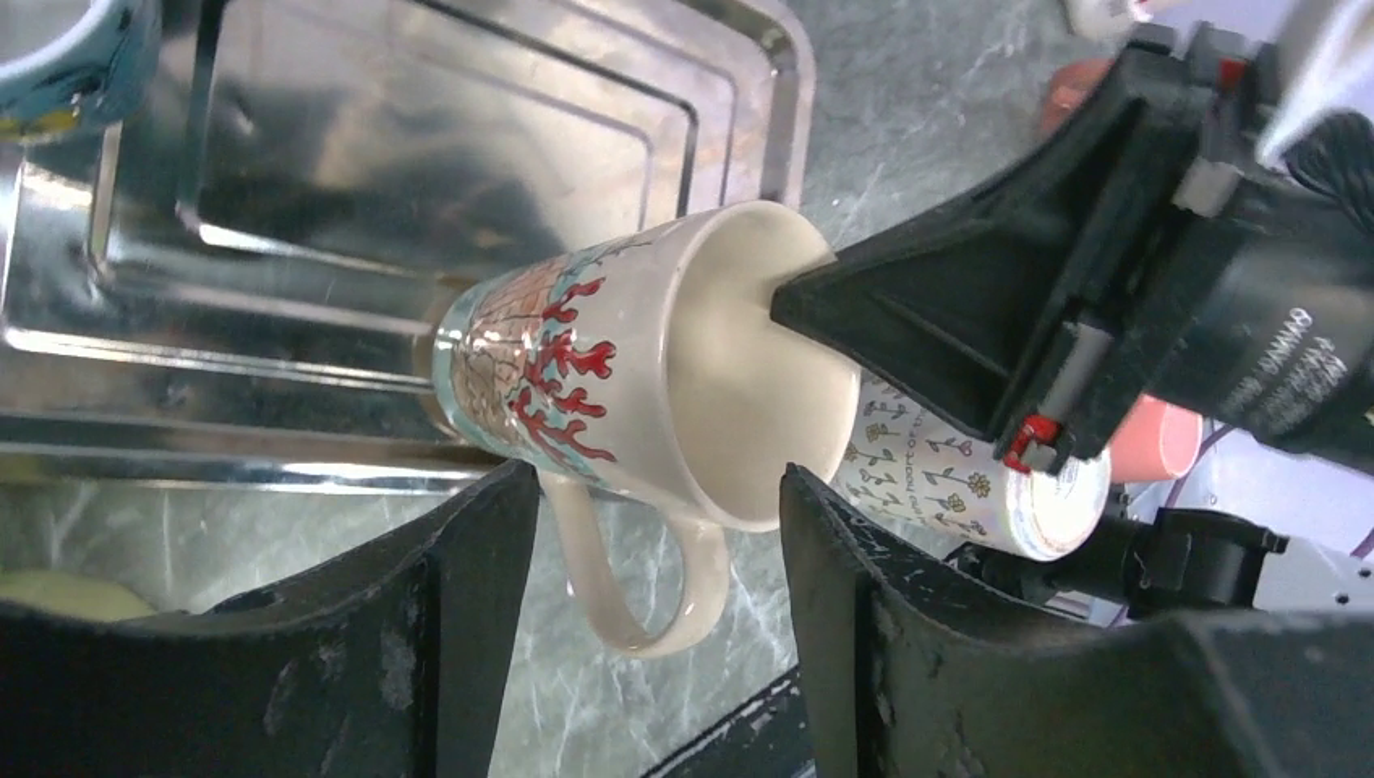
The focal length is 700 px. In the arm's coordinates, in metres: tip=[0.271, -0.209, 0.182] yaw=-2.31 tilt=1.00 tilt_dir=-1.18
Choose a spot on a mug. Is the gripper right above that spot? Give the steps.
Mug: at (648, 365)
Spot straight below the gripper: (553, 451)
Error right in the image: about 0.007 m
Error up in the image: about 0.023 m
Image right, in the arm's axes = (cos(yaw), sin(yaw)) = (cos(-2.31), sin(-2.31)) = (-0.674, -0.739)
Image up, in the arm's axes = (-sin(yaw), cos(yaw)) = (0.739, -0.674)
Move = error right * image right + error up * image up = 0.007 * (-0.674, -0.739) + 0.023 * (0.739, -0.674) = (0.012, -0.021) m
Goal = tip + move = (0.271, -0.209) + (0.012, -0.021) = (0.283, -0.230) m
Distance to move = sqrt(0.012^2 + (-0.021)^2) = 0.024 m
Lined up (within 0.02 m)? 0.024 >= 0.02, so no
